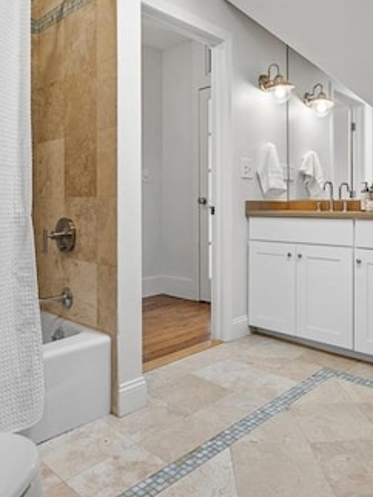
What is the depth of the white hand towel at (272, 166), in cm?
293.2
